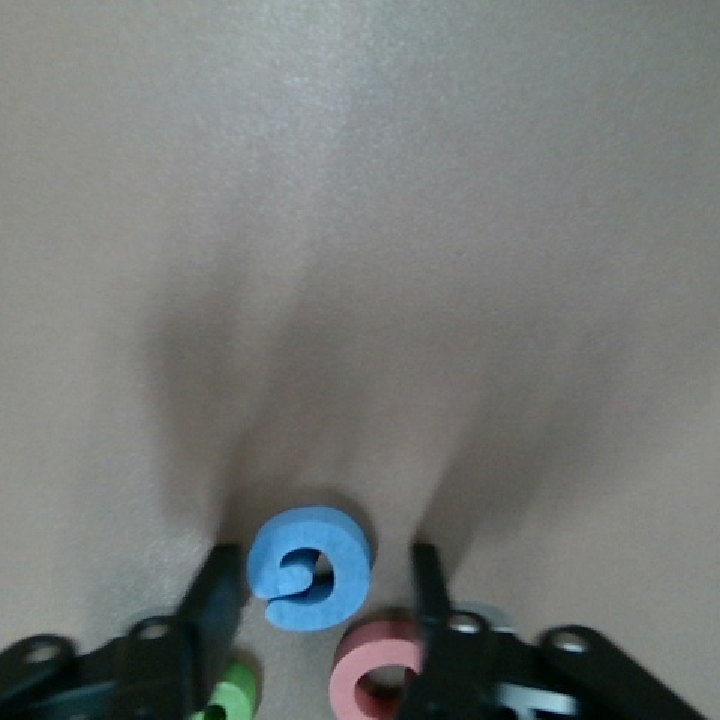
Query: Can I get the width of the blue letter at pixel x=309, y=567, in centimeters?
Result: About 3.2 cm across.
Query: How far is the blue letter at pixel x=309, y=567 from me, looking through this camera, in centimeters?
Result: 14.7 cm from the camera.
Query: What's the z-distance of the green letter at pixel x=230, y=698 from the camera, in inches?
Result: The camera is 6.1 in from the green letter at pixel x=230, y=698.
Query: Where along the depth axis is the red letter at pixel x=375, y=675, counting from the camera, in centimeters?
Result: Roughly 16.1 cm from the viewpoint.
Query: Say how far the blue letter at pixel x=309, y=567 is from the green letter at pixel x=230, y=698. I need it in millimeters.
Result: I'd say 45 mm.
